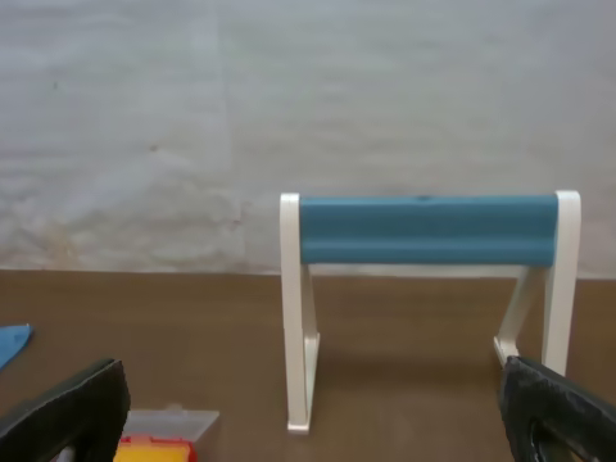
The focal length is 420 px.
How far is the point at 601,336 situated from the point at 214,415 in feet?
1.850

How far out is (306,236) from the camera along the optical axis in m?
0.447

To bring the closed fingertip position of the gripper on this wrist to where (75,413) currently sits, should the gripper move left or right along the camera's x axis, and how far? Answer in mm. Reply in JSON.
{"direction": "left", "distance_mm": 45}

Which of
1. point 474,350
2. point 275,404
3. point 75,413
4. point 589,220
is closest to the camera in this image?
point 75,413

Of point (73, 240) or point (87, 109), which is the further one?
point (73, 240)

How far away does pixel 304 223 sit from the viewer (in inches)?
17.47

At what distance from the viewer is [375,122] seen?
2.221 ft

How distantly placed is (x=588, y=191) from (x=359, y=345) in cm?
45.2

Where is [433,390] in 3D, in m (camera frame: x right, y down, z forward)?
(0.165, 0.211, 0.549)

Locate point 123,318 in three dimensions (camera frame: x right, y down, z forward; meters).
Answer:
(-0.317, 0.151, 0.725)

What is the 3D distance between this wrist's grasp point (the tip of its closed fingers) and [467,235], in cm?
36.6

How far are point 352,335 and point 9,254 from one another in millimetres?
736

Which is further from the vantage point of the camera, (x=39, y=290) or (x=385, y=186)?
(x=39, y=290)

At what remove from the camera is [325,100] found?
0.672 metres

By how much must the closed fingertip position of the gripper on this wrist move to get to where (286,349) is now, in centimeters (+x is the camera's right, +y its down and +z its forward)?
(-2.5, 10.3, 37.7)

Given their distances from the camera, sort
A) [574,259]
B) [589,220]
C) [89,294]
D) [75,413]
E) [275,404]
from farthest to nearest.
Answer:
[89,294] > [589,220] > [275,404] > [574,259] > [75,413]

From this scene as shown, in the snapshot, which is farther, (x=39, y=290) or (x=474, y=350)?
(x=39, y=290)

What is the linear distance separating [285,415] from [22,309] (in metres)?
0.548

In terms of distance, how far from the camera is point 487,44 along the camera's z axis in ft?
2.000

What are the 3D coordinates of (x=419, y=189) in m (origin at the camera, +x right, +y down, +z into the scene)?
(0.189, -0.071, 0.713)

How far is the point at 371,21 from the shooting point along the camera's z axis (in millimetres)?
617

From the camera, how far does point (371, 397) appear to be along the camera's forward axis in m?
0.548

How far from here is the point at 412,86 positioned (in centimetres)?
64.7

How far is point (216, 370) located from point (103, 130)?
1.503 feet

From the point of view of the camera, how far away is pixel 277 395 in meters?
0.559

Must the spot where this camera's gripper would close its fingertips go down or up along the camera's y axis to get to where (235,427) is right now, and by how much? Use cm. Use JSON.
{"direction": "down", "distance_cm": 21.3}

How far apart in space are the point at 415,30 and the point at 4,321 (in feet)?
2.741
